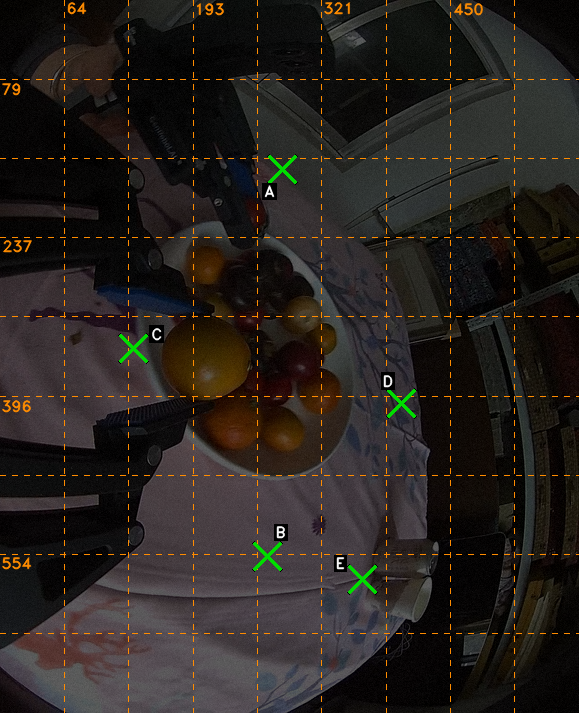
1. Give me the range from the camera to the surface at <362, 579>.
about 27.9 cm
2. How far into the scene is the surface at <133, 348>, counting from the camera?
about 19.2 cm
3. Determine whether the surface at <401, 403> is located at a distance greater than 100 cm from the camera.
no
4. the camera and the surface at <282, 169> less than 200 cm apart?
yes
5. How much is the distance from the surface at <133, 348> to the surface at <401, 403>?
about 47.8 cm
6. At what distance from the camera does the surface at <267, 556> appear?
about 20.8 cm
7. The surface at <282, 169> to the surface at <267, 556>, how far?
about 144.7 cm
